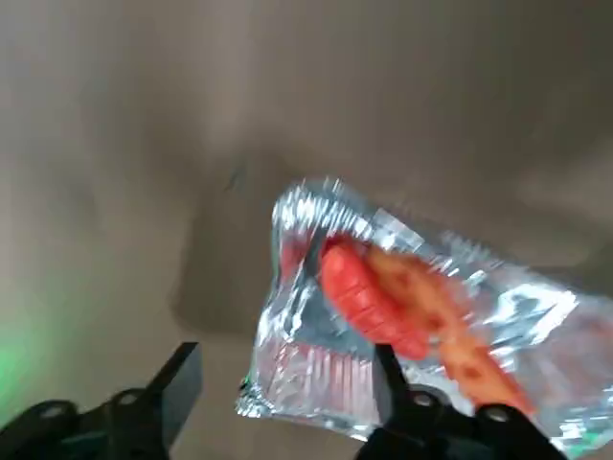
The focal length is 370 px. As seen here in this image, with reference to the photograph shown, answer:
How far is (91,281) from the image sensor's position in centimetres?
24.6

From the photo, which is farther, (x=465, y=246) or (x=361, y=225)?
(x=465, y=246)

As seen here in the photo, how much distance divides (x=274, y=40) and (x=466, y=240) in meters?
0.15

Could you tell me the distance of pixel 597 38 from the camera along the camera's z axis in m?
0.16

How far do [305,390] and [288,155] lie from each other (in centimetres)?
12.4

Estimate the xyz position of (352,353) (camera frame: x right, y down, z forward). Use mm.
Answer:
(26, 70, 220)

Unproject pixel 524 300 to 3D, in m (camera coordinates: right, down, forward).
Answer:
(0.132, 0.040, 0.226)

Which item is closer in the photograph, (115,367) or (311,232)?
(311,232)

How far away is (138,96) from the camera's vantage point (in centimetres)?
18.1

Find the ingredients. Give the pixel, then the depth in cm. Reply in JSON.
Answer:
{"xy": [406, 311], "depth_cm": 21.4}

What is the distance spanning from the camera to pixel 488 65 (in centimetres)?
16.7

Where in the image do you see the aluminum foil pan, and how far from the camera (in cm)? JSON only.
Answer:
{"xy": [316, 374], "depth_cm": 20.1}

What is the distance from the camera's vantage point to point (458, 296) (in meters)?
0.21

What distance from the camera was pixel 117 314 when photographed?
26.1cm

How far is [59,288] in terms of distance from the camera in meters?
0.25

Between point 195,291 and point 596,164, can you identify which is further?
point 195,291

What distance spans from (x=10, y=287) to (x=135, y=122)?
16.2 centimetres

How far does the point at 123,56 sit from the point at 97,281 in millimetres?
146

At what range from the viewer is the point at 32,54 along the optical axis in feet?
0.57
